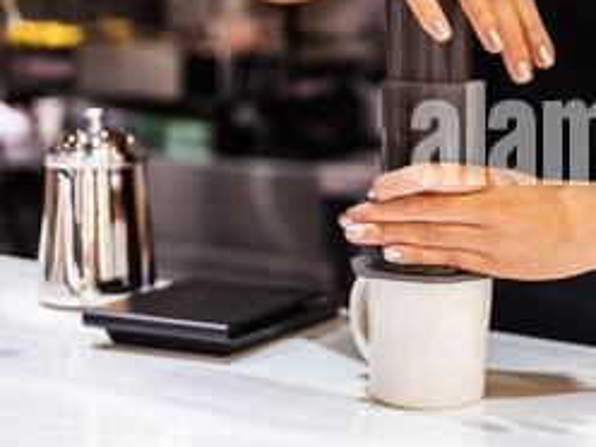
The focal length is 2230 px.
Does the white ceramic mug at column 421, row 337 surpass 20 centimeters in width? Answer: No
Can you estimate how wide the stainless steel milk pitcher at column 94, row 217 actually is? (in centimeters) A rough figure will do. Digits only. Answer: 8
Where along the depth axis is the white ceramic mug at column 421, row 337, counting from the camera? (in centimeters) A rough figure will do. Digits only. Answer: 139
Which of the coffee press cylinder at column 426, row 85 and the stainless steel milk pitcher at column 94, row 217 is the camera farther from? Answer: stainless steel milk pitcher
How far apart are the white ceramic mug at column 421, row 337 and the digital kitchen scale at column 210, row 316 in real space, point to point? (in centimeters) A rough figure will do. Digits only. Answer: 21
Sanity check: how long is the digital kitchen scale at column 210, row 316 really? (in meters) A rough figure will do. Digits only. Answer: 0.18
